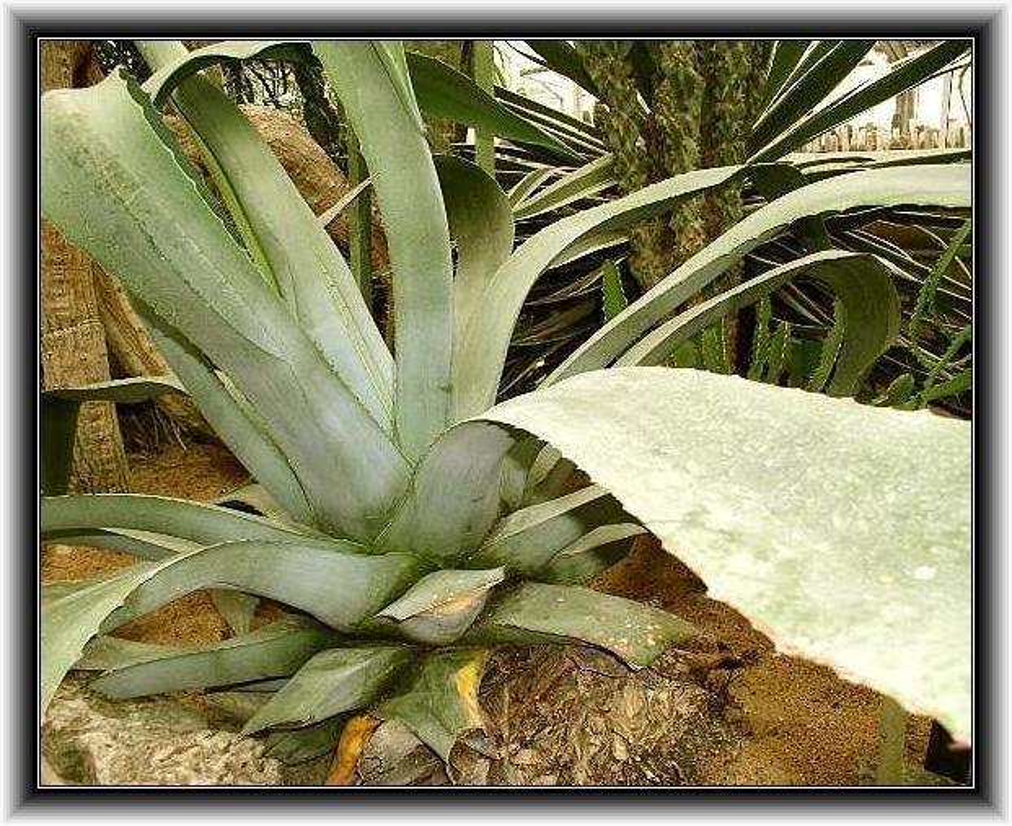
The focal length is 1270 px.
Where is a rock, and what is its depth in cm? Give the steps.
Position in the image: (154, 745)
Endpoints: (43, 729), (323, 771)
Size in the image = sqrt((323 - 43)^2 + (771 - 729)^2) = 283 px
Physical size ≈ 37.0 cm
Depth = focal length * physical size / size in the image = 1270 * 37.0 / 283 = 166.0 cm
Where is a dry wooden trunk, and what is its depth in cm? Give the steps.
Position in the image: (75, 315)
Endpoints: (52, 41), (92, 491)
Size in the image = sqrt((92 - 52)^2 + (491 - 41)^2) = 452 px
Physical size ≈ 89.4 cm
Depth = focal length * physical size / size in the image = 1270 * 89.4 / 452 = 251.2 cm
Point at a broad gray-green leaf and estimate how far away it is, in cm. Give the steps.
Position in the image: (792, 514)
Endpoints: (567, 380), (972, 618)
Size in the image = sqrt((972 - 567)^2 + (618 - 380)^2) = 470 px
Physical size ≈ 39.5 cm
Depth = focal length * physical size / size in the image = 1270 * 39.5 / 470 = 106.7 cm
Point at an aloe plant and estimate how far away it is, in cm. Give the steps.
Position in the image: (471, 471)
Endpoints: (48, 393), (967, 543)
Size in the image = sqrt((967 - 48)^2 + (543 - 393)^2) = 931 px
Physical size ≈ 121.1 cm
Depth = focal length * physical size / size in the image = 1270 * 121.1 / 931 = 165.2 cm
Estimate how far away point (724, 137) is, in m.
2.35
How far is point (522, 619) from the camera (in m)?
1.65
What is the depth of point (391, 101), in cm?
168.2
